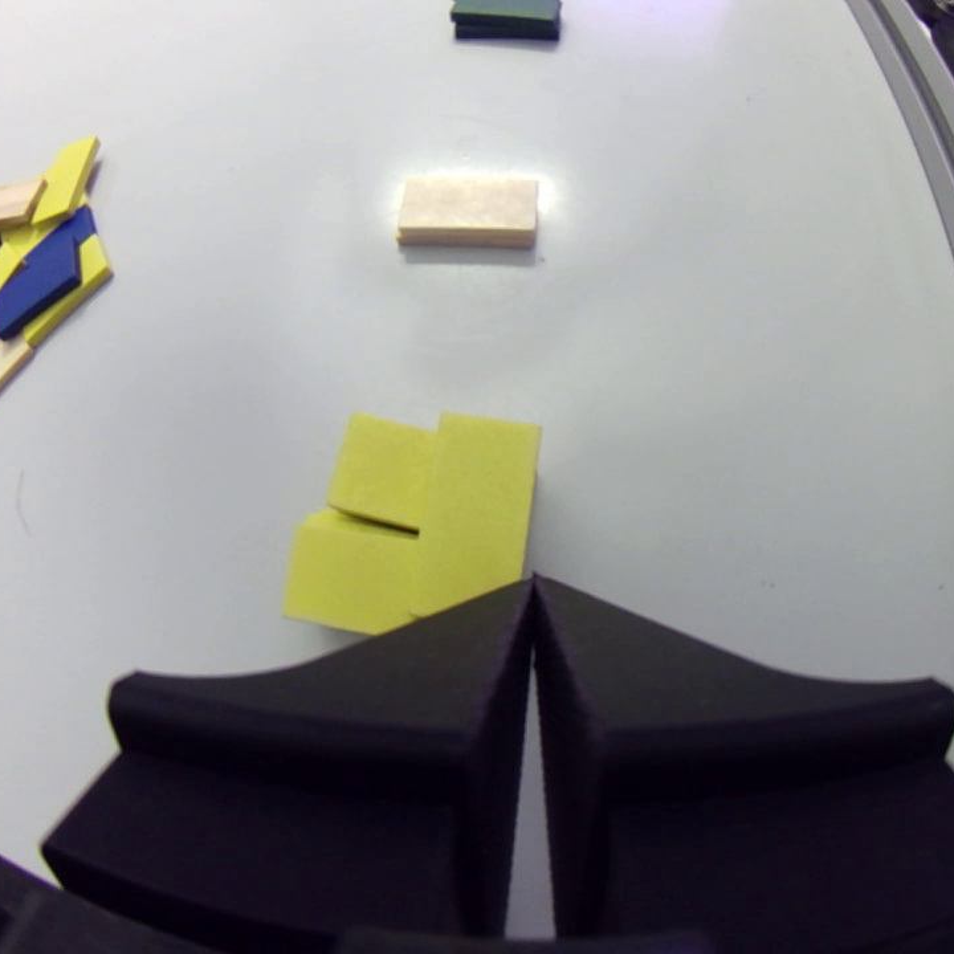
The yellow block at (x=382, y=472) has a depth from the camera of 12.7 cm.
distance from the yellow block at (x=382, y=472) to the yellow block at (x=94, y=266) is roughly 14.1 cm
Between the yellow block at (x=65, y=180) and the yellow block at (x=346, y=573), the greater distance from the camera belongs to the yellow block at (x=65, y=180).
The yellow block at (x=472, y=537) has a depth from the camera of 11.9 cm.
